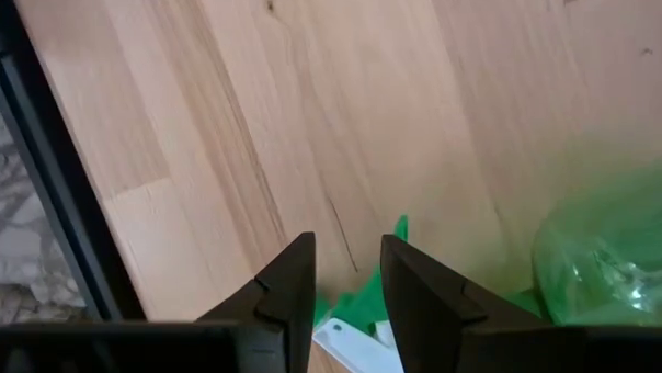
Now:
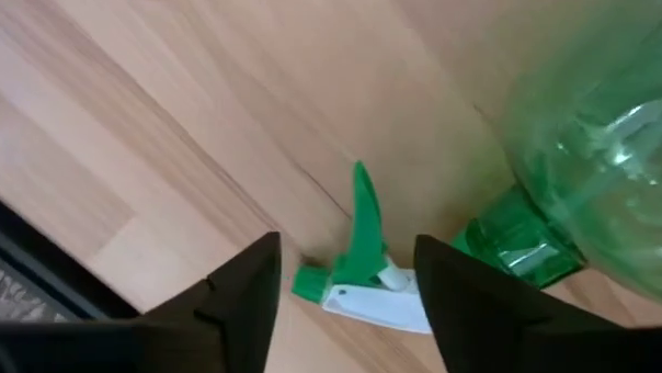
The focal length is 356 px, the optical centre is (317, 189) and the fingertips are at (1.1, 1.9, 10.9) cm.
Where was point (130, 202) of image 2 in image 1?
[170, 163]
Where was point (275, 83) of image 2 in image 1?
[339, 120]
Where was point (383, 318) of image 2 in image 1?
[362, 370]
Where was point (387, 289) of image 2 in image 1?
[378, 340]
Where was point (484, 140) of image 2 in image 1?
[494, 237]
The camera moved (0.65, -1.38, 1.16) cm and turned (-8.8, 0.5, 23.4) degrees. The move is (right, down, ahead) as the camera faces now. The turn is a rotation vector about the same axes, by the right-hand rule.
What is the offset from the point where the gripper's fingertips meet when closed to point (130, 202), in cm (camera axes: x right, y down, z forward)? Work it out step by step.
Same point in image 1: (170, 163)
Lens distortion: small
Corrected for the turn = (170, 163) rotated by (8.8, -0.5, -23.4) degrees = (156, 171)
Disparity in y = 171 - 202 = -31 px
Pixels from centre = 171 - 189 = -18 px
Depth = (focal length * move down - pixels from centre * move ahead) / disparity = (356 * (-1.38) - (-18) * 1.16) / (-31) = (-491.28 - (-20.88)) / (-31) = -470.4 / (-31) = 15.2 cm
Right of the camera = (x - centre x) * depth / focal length = (130 - 317) * 15.2 / 356 = -8.0 cm
Down from the camera = (y - centre y) * depth / focal length = (202 - 189) * 15.2 / 356 = 0.6 cm
Offset = (right, down, depth) - fingertips = (-8.0, 0.6, 15.2) - (1.1, 1.9, 10.9) = (-9.1, -1.3, 4.3) cm
Is that point where the fingertips would close? no
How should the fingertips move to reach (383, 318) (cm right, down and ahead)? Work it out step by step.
Same point in image 1: (362, 370)
Lens distortion: small
Corrected for the turn = (362, 370) rotated by (8.8, -0.5, -23.4) degrees = (410, 277)
Disparity in y = 277 - 318 = -41 px
Pixels from centre = 277 - 189 = 88 px
Depth = (focal length * move down - pixels from centre * move ahead) / disparity = (356 * (-1.38) - 88 * 1.16) / (-41) = (-491.28 - 102.08) / (-41) = -593.36 / (-41) = 14.5 cm
Right of the camera = (x - centre x) * depth / focal length = (383 - 317) * 14.5 / 356 = 2.7 cm
Down from the camera = (y - centre y) * depth / focal length = (318 - 189) * 14.5 / 356 = 5.3 cm
Offset = (right, down, depth) - fingertips = (2.7, 5.3, 14.5) - (1.1, 1.9, 10.9) = (1.6, 3.4, 3.6) cm
Is that point where the fingertips would close? no
